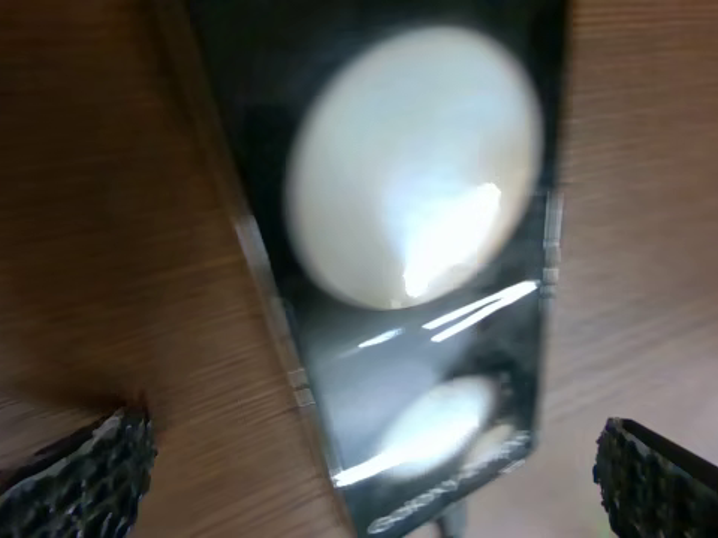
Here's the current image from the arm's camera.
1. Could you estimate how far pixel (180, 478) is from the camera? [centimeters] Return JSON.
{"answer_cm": 11.3}
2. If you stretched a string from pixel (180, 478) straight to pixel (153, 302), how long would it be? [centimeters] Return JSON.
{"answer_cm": 4.7}
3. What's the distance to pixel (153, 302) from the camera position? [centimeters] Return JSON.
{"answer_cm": 9.1}
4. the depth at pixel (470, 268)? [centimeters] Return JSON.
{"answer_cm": 11.5}
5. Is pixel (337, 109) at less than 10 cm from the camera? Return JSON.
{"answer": true}
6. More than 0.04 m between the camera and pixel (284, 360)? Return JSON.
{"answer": true}
